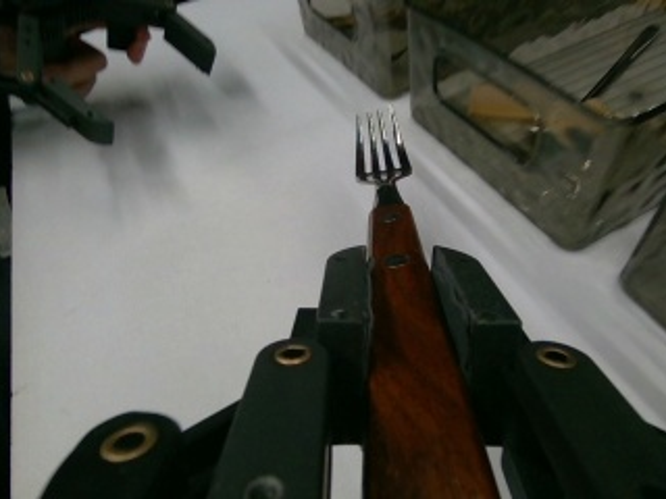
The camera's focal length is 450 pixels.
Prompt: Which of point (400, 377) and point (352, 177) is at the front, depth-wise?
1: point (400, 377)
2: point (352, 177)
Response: 1

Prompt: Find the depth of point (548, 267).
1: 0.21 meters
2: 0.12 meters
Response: 1

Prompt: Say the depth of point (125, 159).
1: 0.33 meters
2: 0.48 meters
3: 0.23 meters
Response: 1

